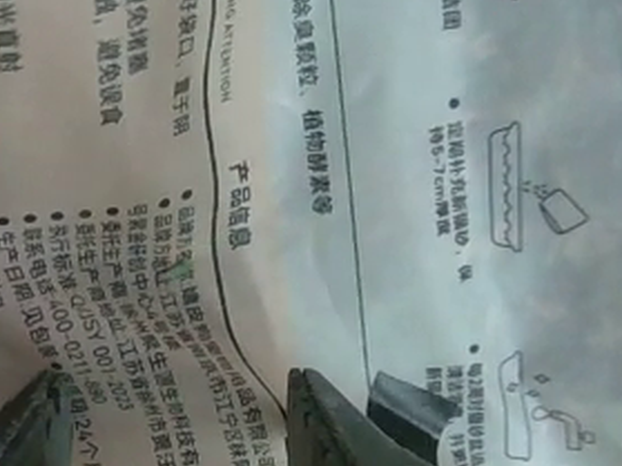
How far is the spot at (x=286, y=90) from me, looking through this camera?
14.6cm
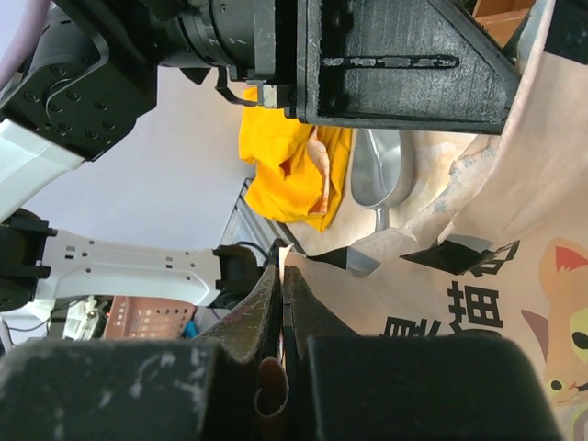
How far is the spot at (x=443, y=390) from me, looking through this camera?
3.1cm
